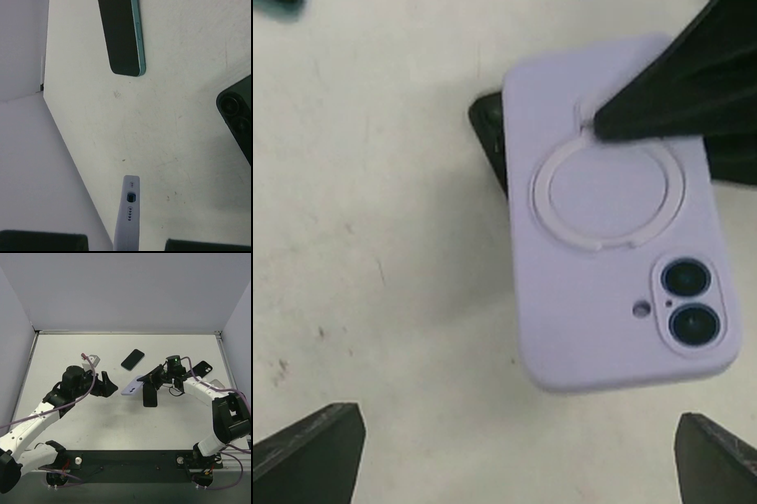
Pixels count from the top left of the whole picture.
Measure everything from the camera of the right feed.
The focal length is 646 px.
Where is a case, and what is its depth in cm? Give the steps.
Pixel: (615, 227)
Endpoints: (511, 225), (715, 202)
Apparent size = √((715 - 511)² + (225 - 202)²) = 205 px
Real size ≈ 7.3 cm
Distance = focal length × real size / apparent size = 646 × 7.3 / 205 = 23.0 cm
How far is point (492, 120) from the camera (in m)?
0.37
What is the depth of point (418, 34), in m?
0.36
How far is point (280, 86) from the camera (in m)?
0.32
